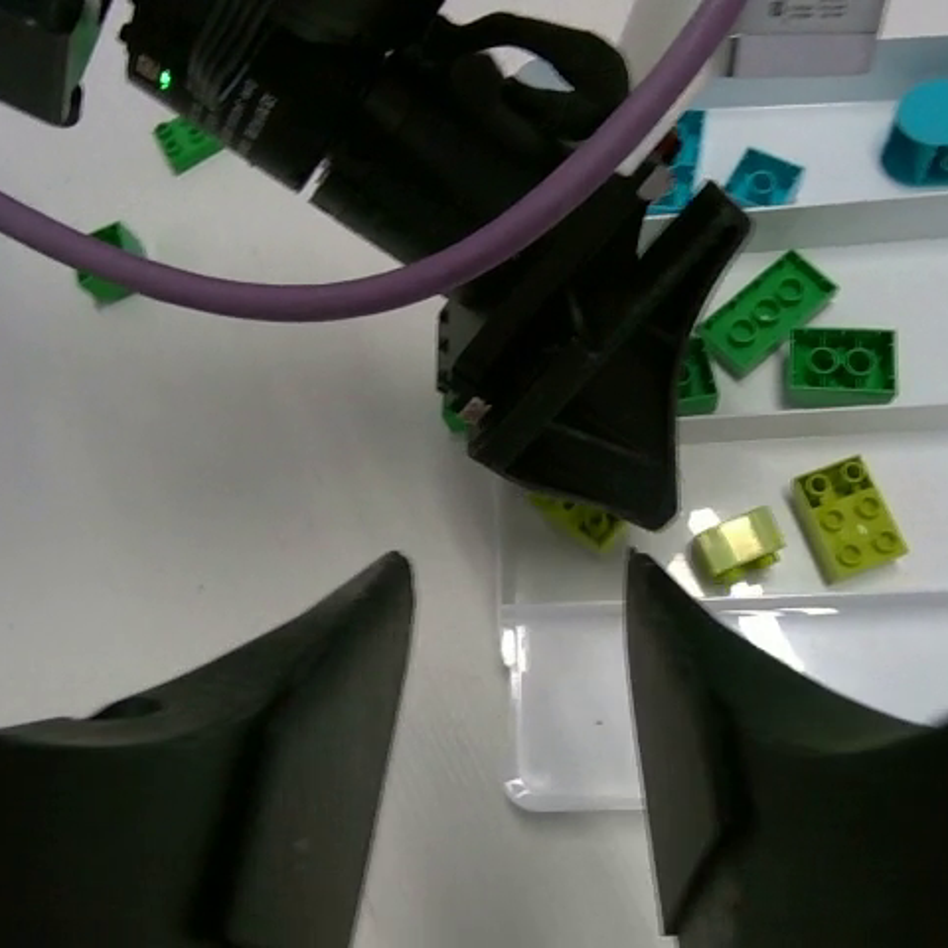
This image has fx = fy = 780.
Query: Please work out how wide the small green brick at [838, 366] is. Roughly is fine. Tell me briefly.
Result: Around 5 cm, I'd say.
